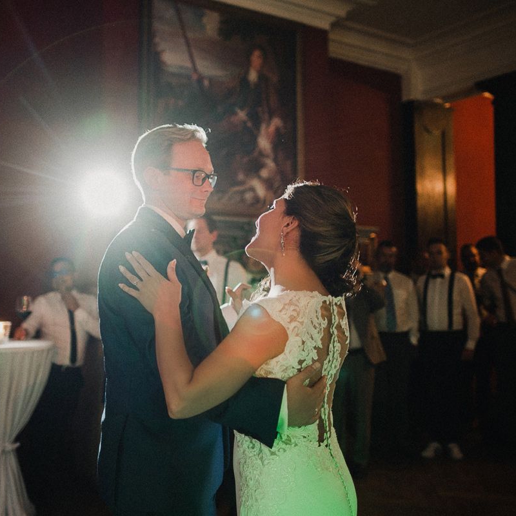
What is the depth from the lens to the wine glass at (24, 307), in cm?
390.9
